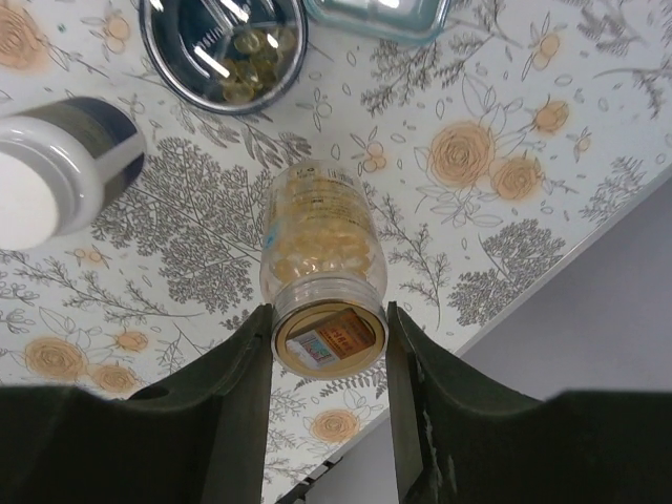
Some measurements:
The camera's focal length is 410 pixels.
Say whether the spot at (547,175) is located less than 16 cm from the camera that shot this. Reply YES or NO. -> NO
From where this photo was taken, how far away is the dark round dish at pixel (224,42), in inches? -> About 7.6 in
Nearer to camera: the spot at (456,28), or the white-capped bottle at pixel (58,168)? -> The white-capped bottle at pixel (58,168)
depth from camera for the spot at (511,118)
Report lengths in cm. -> About 23.6 cm
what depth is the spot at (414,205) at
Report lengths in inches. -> About 10.1 in
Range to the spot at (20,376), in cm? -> About 28.9 cm
